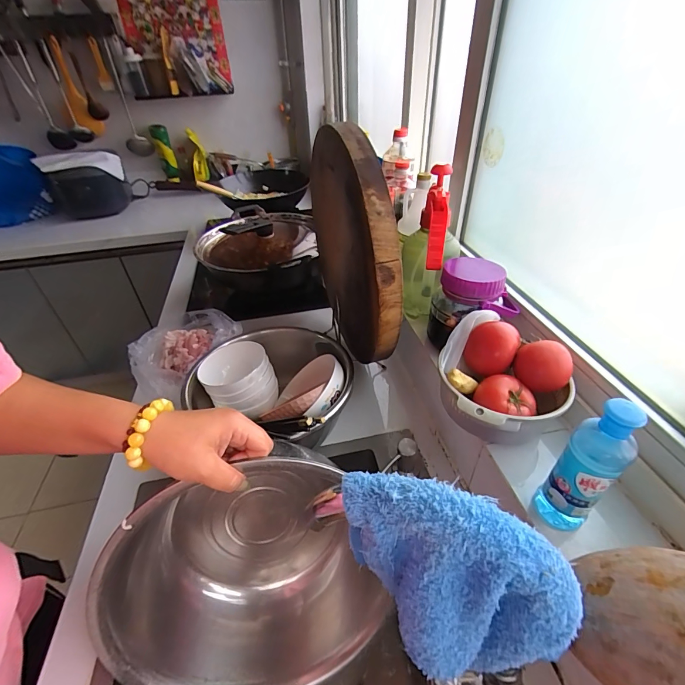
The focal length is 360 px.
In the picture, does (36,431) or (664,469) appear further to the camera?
(664,469)

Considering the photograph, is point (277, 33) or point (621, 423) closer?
point (621, 423)

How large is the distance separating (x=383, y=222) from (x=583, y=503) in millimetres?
382

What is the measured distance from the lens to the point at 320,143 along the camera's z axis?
615 mm

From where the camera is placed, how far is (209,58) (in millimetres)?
1728

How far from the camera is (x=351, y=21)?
1127mm

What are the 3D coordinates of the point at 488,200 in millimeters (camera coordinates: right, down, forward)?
(280, -272, 693)

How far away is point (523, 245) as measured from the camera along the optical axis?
0.756 meters

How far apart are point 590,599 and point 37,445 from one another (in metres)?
0.483

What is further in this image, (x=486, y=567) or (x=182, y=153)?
(x=182, y=153)

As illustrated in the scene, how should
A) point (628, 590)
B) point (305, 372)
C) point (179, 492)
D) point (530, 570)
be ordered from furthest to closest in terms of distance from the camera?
point (305, 372)
point (179, 492)
point (628, 590)
point (530, 570)

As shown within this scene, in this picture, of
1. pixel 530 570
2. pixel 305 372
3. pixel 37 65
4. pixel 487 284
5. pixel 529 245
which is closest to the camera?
pixel 530 570

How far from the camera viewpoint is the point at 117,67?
1581mm

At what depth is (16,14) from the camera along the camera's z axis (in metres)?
1.438

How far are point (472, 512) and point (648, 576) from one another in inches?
6.83

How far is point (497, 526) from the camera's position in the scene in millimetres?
199

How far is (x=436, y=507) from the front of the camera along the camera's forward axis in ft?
0.669

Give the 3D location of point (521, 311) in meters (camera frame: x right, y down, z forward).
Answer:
(0.280, -0.049, 0.567)

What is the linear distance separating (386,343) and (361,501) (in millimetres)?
360

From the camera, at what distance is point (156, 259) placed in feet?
5.055

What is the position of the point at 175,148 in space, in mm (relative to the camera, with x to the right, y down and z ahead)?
(-801, -933, 1739)

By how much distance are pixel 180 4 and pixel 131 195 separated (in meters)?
0.867

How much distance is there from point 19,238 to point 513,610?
208.4 centimetres
